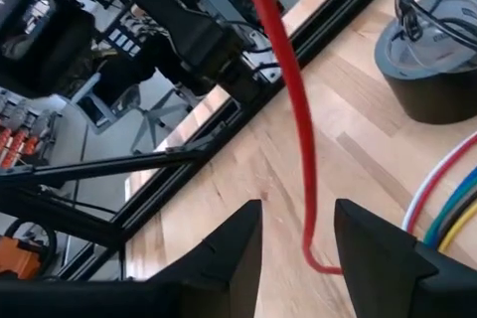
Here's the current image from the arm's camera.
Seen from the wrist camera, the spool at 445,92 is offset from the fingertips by 139 millimetres to the right.
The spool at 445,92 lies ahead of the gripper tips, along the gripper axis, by 181 millimetres.
